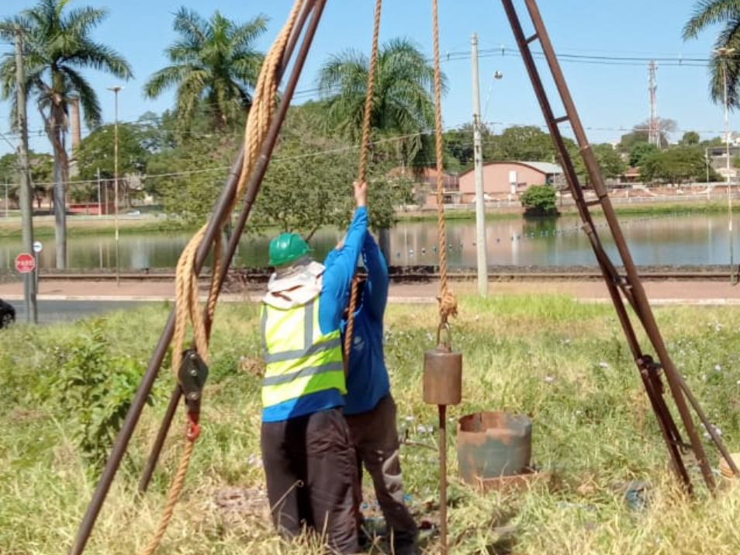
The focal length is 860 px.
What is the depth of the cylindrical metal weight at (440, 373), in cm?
412.9
